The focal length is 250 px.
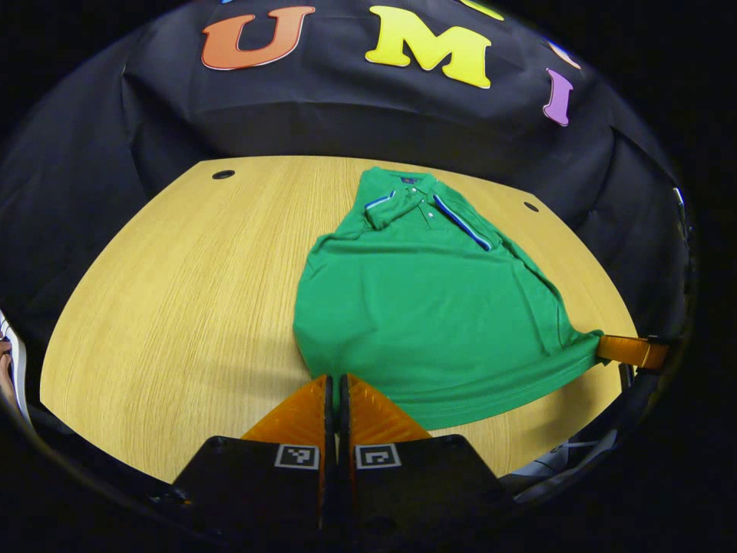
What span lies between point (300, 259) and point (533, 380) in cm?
30.6

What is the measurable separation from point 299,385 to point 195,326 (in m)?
0.12

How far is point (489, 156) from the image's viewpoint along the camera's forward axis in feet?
1.79

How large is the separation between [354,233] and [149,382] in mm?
308

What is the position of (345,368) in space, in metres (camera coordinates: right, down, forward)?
(-0.018, 0.086, 0.189)

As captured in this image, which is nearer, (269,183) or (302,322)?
(302,322)

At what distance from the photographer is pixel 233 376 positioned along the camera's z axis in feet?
0.55

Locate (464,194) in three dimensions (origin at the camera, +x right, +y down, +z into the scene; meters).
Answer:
(0.216, -0.202, 0.485)

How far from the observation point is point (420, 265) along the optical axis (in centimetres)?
29.2

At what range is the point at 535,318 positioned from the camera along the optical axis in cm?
25.2

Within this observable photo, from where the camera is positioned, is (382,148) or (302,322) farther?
(382,148)

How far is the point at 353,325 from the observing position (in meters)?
0.22

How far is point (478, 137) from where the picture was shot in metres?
0.51

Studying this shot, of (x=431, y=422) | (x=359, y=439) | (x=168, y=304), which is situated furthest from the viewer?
(x=168, y=304)

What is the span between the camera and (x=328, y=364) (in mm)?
189

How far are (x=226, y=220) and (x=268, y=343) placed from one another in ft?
0.79

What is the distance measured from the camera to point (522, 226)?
0.43 meters

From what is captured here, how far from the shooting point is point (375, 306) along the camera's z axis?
0.24 m

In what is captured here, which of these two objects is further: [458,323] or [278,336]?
[458,323]

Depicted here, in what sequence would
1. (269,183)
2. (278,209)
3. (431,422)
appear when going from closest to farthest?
(431,422) < (278,209) < (269,183)

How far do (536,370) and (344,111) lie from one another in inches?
26.31

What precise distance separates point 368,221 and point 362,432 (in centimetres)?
30.0

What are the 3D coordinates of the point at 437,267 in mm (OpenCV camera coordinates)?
(85, -12, 293)
